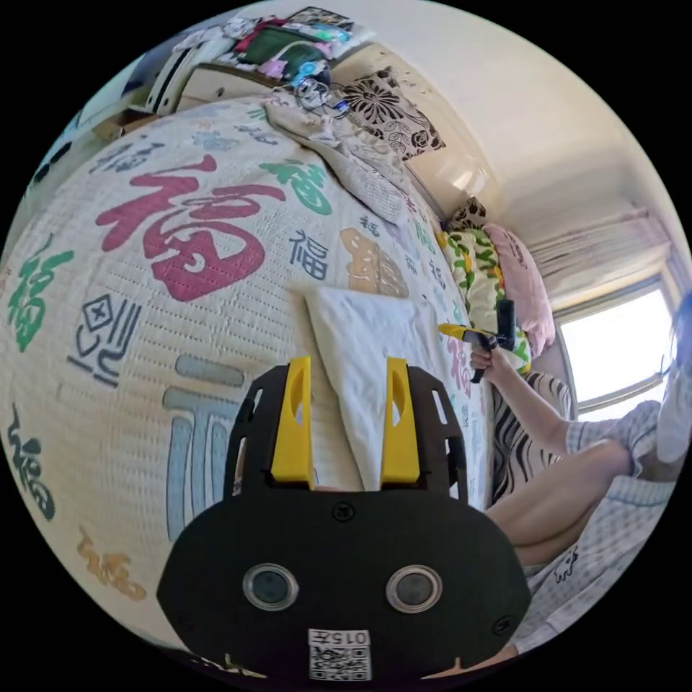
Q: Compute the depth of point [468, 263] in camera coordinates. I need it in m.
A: 0.841 m
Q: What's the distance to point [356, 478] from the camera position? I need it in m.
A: 0.190 m
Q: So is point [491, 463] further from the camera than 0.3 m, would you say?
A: Yes
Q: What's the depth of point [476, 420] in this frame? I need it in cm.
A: 53.4 cm
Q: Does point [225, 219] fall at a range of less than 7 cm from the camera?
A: No
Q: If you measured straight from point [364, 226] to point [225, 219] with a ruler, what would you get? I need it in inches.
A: 10.9 in
